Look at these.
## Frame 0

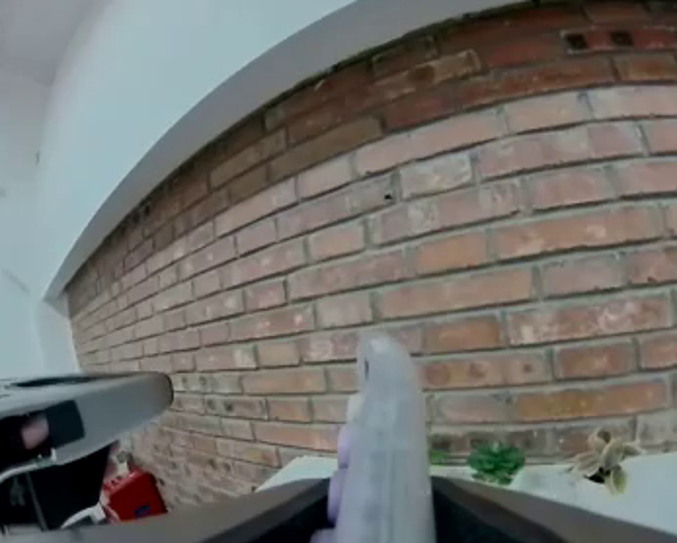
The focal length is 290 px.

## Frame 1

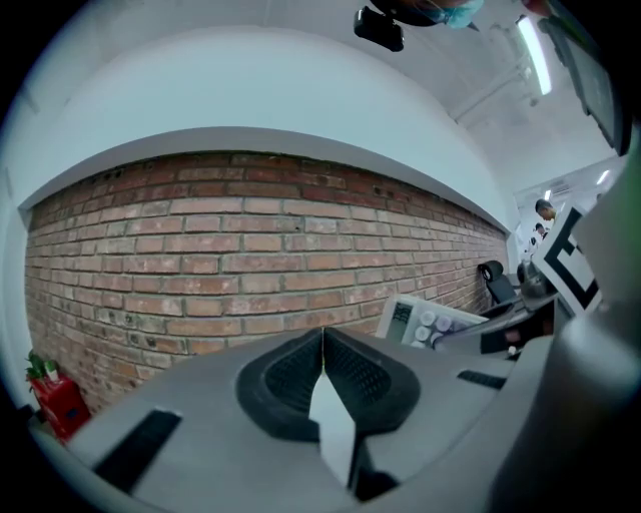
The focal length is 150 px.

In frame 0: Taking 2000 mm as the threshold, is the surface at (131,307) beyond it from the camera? no
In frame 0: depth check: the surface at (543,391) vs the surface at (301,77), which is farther It would be the surface at (301,77).
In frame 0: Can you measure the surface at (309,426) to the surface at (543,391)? Just about 414 mm.
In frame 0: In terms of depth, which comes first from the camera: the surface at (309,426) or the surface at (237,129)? The nearer one is the surface at (309,426).
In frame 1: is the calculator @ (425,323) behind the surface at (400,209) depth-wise no
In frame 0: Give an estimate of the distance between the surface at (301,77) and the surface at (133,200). About 569 mm.
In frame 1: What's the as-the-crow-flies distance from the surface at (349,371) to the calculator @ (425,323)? Estimated: 129 mm.
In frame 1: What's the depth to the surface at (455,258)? That's 722 mm.
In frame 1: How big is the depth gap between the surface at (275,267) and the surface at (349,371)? I'd say 337 mm.
